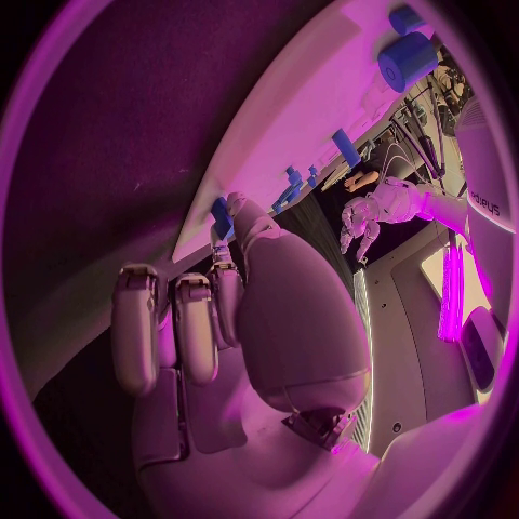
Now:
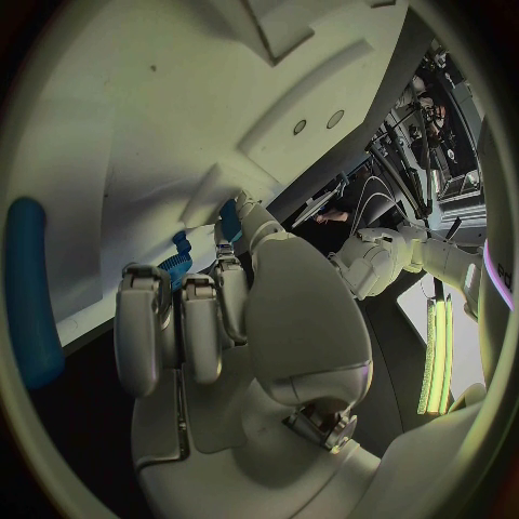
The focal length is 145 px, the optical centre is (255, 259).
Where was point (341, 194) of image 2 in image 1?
[367, 157]
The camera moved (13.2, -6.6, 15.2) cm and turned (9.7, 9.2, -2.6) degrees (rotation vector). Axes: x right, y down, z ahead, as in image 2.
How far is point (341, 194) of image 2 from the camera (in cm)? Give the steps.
In image 1: (367, 157)
Lens distortion: too large to triangulate
Depth ~ 123.0 cm
